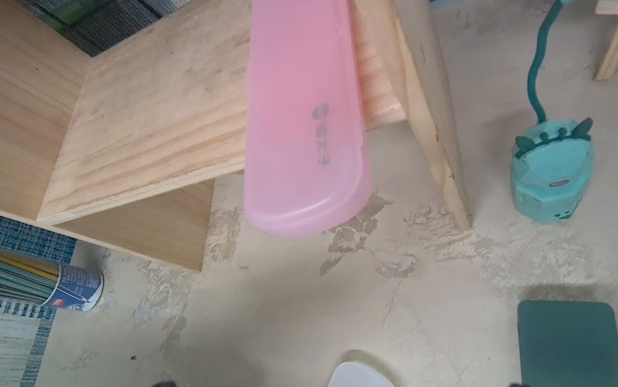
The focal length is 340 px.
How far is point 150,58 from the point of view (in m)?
0.38

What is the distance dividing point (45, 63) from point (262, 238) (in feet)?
0.99

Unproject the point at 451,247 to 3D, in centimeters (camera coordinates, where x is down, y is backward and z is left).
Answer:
(5.4, -35.6, -15.5)

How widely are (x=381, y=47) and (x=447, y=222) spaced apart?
25.7 cm

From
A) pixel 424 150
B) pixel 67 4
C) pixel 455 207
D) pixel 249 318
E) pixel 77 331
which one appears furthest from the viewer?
pixel 77 331

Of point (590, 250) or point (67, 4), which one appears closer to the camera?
point (590, 250)

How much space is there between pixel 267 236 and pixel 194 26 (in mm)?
256

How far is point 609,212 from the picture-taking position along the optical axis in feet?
0.97

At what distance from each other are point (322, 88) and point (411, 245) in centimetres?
23.6

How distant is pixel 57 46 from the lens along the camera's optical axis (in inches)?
16.59

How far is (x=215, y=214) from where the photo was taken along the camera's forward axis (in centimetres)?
56.6

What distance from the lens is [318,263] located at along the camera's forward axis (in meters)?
0.43

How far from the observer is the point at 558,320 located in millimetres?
268

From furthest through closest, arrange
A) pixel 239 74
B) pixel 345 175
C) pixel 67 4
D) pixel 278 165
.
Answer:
pixel 67 4, pixel 239 74, pixel 278 165, pixel 345 175

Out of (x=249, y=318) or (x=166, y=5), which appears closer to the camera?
(x=249, y=318)

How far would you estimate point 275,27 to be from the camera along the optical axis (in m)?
0.25

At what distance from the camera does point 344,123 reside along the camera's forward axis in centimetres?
18.7

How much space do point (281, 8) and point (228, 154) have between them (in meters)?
0.10

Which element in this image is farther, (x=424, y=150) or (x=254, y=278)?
(x=254, y=278)

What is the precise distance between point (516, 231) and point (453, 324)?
108 mm

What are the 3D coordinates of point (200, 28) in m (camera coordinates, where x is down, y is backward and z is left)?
(-0.145, -0.346, 0.101)

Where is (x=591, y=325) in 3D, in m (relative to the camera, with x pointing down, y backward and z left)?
(0.099, -0.253, -0.227)

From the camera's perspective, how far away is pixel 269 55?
0.24m
